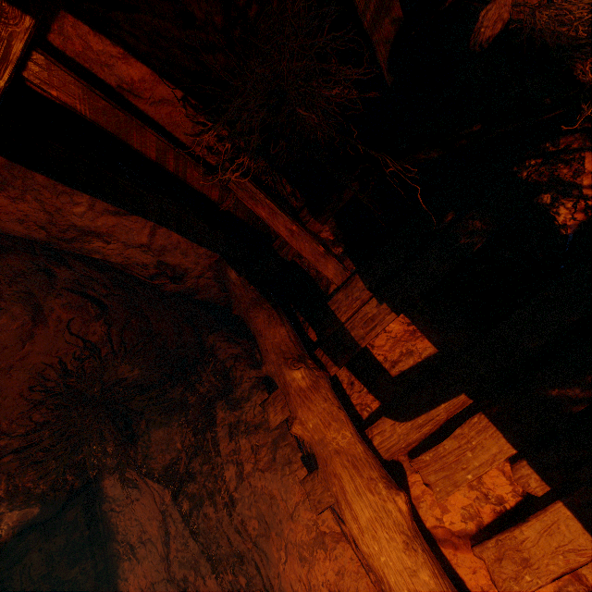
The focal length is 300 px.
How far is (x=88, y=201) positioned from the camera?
7.23 ft

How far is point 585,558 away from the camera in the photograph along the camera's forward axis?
141cm

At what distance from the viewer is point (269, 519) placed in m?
2.66

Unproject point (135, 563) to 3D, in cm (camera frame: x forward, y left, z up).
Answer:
(353, 191, -319)

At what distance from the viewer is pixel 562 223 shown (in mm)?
2023

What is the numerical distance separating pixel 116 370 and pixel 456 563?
3.31 m

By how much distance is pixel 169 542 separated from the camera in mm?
3270

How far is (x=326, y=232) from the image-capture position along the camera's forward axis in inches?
109

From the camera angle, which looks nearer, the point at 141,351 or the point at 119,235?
the point at 119,235

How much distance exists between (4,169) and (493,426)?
11.1ft

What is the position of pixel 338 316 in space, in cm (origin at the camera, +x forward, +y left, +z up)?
(247, -35, -17)

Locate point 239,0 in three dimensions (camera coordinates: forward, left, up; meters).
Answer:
(1.84, 0.35, 1.84)

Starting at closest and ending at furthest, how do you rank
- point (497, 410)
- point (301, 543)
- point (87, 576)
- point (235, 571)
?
point (497, 410) < point (301, 543) < point (235, 571) < point (87, 576)

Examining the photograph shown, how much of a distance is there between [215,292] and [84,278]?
1278mm

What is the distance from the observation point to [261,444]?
2967 millimetres

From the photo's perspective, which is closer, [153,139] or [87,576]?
[153,139]

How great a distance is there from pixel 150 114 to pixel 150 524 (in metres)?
4.34

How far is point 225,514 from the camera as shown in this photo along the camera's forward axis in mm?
2930

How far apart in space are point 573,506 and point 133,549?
4.42 meters

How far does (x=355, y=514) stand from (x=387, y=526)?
0.57ft

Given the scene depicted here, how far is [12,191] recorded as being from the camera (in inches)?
77.7

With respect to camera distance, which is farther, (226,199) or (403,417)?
(226,199)

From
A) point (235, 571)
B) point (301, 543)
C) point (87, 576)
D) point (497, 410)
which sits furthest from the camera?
point (87, 576)
